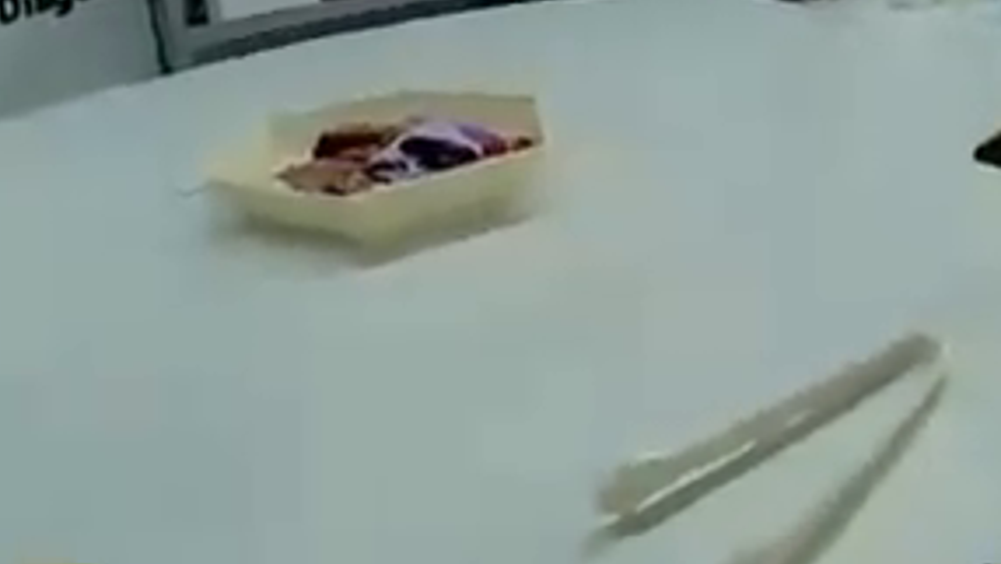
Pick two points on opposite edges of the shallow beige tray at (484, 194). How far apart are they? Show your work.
Real span ≈ 18.8 cm
Edges: (222, 199), (543, 145)
Span in the image = √((543 − 222)² + (199 − 145)²) = 326 px
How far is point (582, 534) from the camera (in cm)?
19.6
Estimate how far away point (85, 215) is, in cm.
46.4
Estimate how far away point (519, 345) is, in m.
0.287
